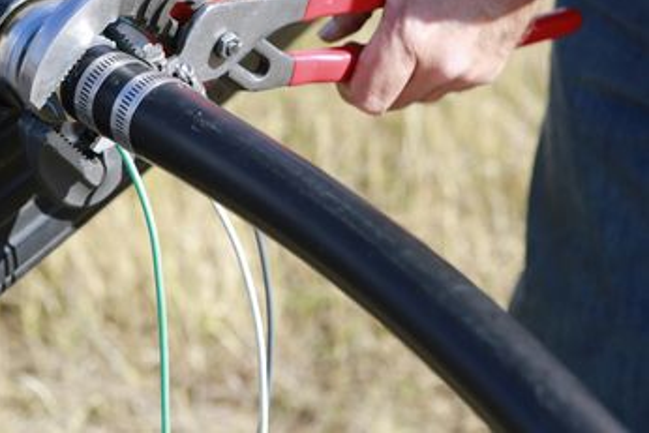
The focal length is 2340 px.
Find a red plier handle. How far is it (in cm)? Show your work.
Position in the image: (368, 4)
Opposite edges: (289, 53), (578, 19)
Apparent span = √((578 - 289)² + (53 - 19)²) = 291 px
Real span ≈ 15.5 cm
Depth = focal length × real span / apparent span = 2340 × 15.5 / 291 = 124.6 cm
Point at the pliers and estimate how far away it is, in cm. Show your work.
Position in the image: (272, 14)
Opposite edges: (179, 44), (576, 14)
Apparent span = √((576 - 179)² + (44 - 14)²) = 398 px
Real span ≈ 20.6 cm
Depth = focal length × real span / apparent span = 2340 × 20.6 / 398 = 121.1 cm
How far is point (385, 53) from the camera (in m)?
1.243
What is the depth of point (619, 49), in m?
1.578
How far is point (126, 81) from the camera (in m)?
1.075
